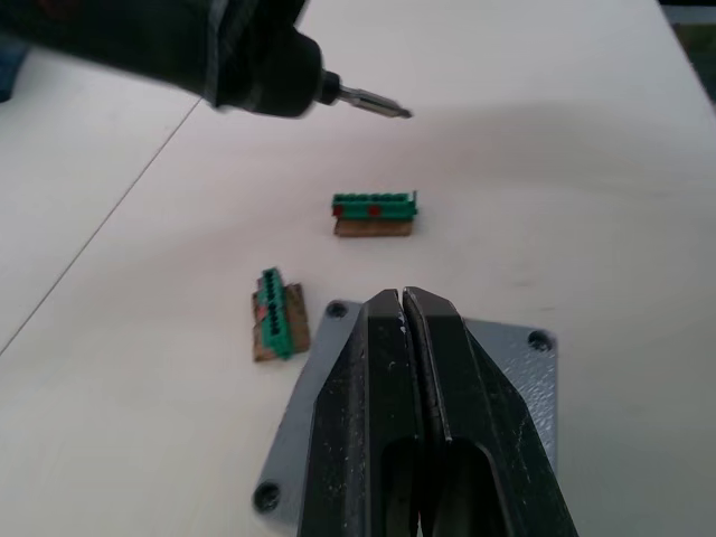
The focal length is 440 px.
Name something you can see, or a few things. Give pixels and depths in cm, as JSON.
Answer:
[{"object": "lid", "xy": [508, 355], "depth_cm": 12.6}]

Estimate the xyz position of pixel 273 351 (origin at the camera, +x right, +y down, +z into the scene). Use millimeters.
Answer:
(-36, 36, 191)

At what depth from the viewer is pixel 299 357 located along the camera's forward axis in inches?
7.46

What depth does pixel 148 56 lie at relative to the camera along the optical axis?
146mm

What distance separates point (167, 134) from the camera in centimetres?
33.5

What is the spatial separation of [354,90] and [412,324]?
184mm

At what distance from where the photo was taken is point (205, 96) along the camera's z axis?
6.55 inches

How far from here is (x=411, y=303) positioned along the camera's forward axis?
0.289 ft

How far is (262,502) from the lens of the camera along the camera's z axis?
0.350ft

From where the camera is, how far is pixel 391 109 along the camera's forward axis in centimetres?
25.9

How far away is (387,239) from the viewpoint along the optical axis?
9.10 inches

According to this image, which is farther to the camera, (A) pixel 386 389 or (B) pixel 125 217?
(B) pixel 125 217

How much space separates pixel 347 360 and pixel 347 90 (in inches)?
7.49

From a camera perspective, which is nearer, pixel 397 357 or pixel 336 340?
pixel 397 357

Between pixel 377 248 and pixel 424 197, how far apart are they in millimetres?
45

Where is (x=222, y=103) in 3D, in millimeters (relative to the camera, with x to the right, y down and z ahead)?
(-51, -63, 168)

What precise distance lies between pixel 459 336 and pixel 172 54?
0.452 feet

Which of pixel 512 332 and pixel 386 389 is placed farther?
pixel 512 332
